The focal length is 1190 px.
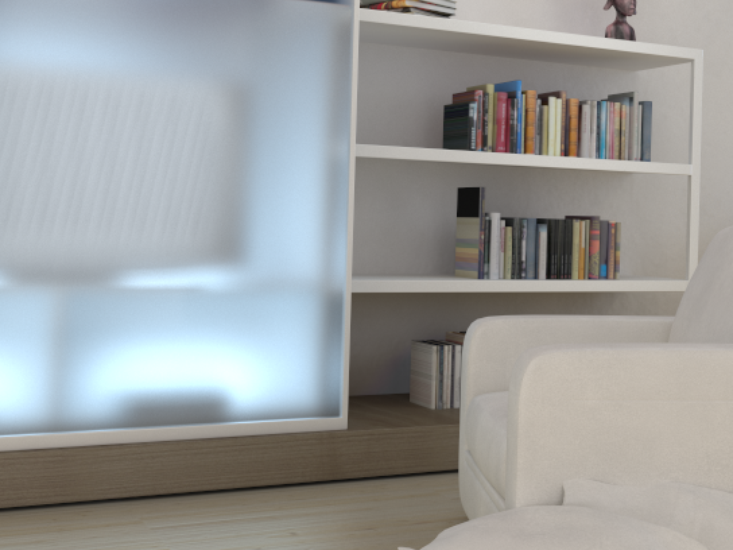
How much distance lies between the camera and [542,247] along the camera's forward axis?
4.45 metres

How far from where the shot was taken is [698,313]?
309 cm

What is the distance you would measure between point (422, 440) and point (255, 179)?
3.33 feet

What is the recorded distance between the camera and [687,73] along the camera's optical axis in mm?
5177

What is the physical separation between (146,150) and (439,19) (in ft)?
3.95

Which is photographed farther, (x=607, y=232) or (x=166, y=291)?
(x=607, y=232)

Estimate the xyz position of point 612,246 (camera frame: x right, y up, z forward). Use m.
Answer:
(0.96, 0.11, 4.59)

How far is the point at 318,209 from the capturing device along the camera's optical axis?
3.81 m

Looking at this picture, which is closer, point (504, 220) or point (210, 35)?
point (210, 35)

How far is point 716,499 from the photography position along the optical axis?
252 centimetres

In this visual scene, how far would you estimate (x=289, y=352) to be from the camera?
380 cm

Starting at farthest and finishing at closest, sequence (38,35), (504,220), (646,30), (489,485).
1. (646,30)
2. (504,220)
3. (38,35)
4. (489,485)

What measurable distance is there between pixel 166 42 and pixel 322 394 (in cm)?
119

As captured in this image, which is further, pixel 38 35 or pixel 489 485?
pixel 38 35

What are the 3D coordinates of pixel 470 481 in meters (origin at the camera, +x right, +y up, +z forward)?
(0.28, -0.55, 3.18)

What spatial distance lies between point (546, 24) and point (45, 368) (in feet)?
8.21

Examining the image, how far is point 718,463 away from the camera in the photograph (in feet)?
8.38

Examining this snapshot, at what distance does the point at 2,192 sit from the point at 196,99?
0.61 metres

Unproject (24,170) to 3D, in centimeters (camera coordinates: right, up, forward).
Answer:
(-95, 30, 346)

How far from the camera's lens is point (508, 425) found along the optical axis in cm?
262

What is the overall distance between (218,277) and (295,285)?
25 centimetres

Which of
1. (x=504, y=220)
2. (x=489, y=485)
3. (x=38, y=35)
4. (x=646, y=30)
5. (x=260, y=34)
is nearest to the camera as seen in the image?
(x=489, y=485)

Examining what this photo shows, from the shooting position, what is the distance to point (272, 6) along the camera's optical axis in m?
3.71
